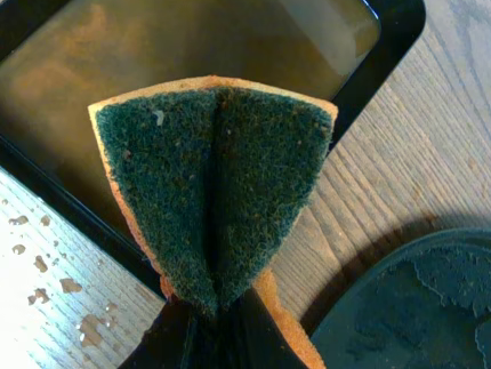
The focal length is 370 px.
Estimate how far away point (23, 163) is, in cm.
21.1
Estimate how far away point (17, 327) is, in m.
0.217
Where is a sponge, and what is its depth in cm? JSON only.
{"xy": [214, 142], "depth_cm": 8.2}
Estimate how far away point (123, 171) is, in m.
0.072
